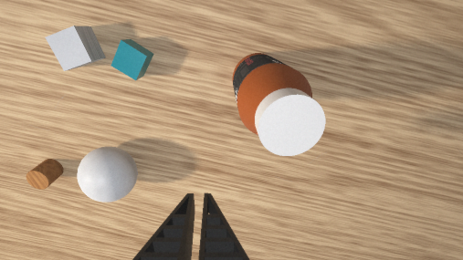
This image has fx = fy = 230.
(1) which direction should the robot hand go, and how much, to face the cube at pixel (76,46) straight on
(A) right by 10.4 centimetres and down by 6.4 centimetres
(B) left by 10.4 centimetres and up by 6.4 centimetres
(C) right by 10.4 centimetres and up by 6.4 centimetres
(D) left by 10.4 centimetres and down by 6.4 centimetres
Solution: (B) left by 10.4 centimetres and up by 6.4 centimetres
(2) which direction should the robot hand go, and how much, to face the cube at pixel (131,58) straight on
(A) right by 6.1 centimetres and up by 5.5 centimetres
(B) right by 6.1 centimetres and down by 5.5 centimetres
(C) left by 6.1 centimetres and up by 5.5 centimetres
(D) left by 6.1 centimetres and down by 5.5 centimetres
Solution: (C) left by 6.1 centimetres and up by 5.5 centimetres
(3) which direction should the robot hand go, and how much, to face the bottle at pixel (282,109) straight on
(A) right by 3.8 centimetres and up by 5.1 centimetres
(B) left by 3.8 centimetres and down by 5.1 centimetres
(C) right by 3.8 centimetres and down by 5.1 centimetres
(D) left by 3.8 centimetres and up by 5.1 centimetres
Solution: (A) right by 3.8 centimetres and up by 5.1 centimetres
